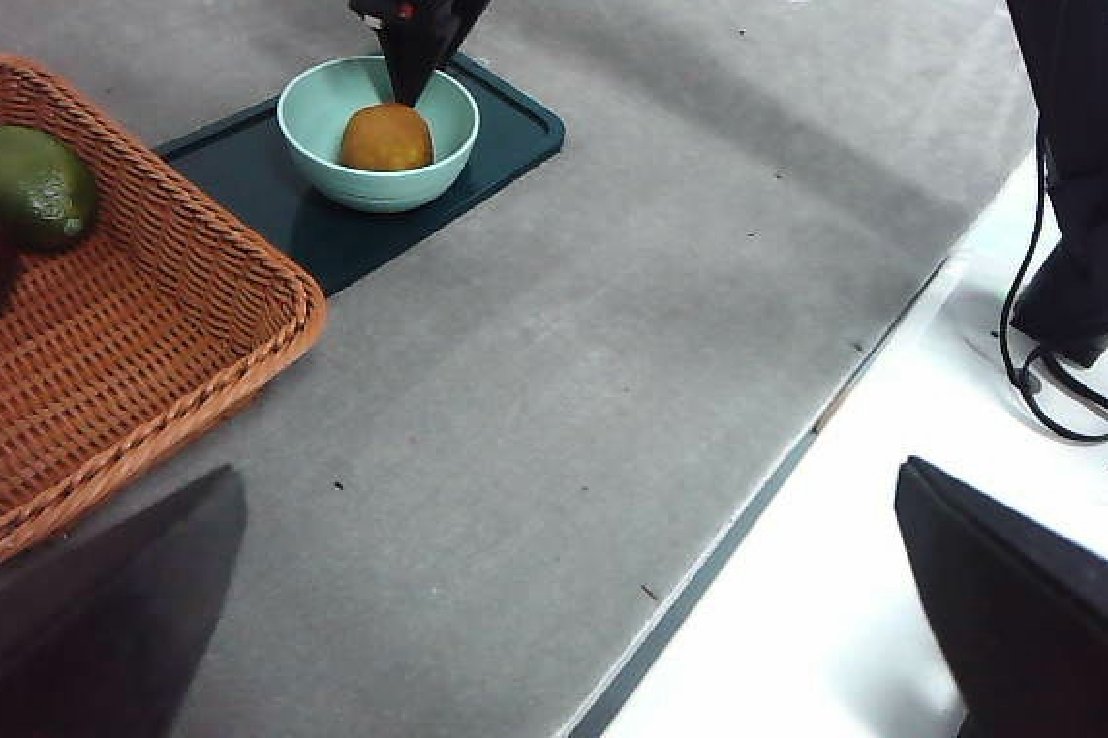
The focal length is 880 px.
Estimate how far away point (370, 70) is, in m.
0.581
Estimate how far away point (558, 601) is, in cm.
40.8
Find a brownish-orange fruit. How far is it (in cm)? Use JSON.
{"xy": [386, 136], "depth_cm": 53.9}
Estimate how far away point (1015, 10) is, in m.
0.478
